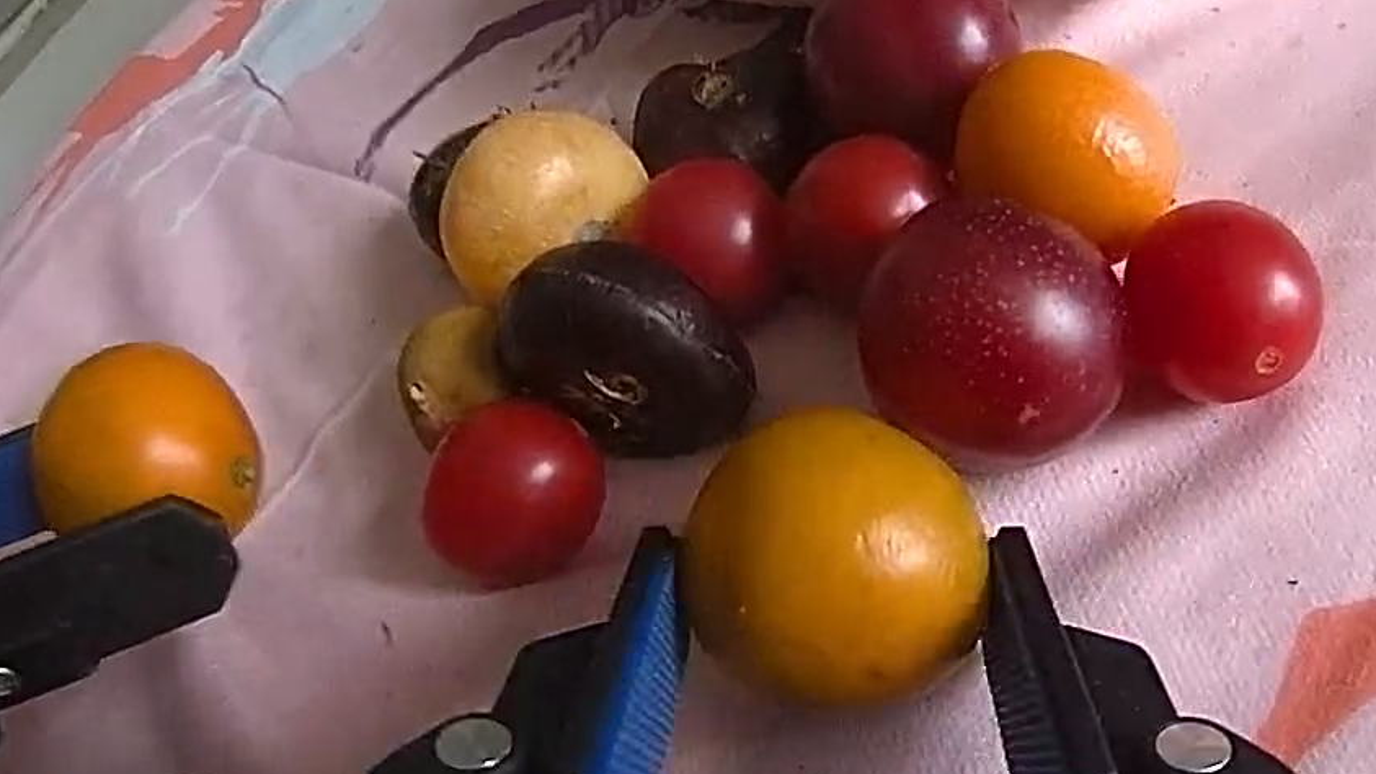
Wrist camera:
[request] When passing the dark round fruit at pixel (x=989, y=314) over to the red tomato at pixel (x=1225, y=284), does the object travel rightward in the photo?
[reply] Yes.
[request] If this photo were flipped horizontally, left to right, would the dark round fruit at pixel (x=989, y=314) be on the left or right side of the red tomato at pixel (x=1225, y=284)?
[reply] Right.
